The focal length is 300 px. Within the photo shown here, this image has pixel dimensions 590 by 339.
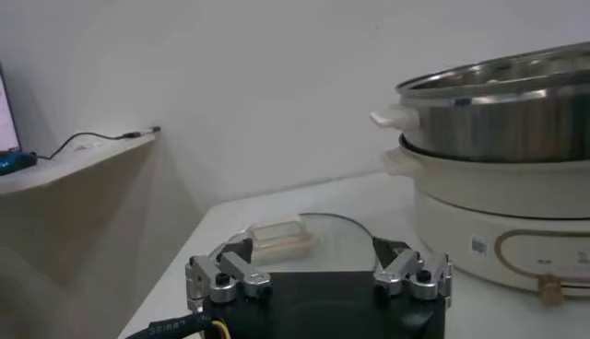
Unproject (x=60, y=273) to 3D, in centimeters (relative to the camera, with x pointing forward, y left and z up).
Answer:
(87.8, 69.7, -29.5)

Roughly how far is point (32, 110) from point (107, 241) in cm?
38.2

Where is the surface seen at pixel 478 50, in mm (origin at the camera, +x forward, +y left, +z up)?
(653, -394, 266)

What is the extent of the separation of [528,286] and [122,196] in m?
0.858

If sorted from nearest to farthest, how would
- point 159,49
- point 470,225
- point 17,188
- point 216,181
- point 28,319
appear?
point 470,225 → point 17,188 → point 159,49 → point 216,181 → point 28,319

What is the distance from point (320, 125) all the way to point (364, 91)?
127mm

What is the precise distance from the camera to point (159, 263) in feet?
2.803

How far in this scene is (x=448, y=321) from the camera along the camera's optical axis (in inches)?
11.91

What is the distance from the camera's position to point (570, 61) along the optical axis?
41.9 centimetres

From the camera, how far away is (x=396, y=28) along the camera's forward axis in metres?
0.645

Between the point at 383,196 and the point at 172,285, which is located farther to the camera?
the point at 383,196

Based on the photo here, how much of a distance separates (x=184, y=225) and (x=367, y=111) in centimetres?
55.7

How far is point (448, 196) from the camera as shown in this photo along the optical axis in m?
0.336

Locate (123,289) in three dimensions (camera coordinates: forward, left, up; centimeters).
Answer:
(88.8, 51.5, -34.7)

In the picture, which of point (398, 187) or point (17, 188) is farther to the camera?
point (398, 187)

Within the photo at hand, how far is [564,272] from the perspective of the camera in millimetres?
275

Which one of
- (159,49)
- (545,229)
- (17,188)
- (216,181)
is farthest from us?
(216,181)

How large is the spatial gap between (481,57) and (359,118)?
0.960 feet

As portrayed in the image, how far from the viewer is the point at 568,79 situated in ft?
0.758

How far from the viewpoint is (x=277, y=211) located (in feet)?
2.147

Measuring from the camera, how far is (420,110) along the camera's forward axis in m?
0.330

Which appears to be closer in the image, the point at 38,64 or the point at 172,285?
the point at 172,285

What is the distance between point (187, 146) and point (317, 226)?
0.402 metres
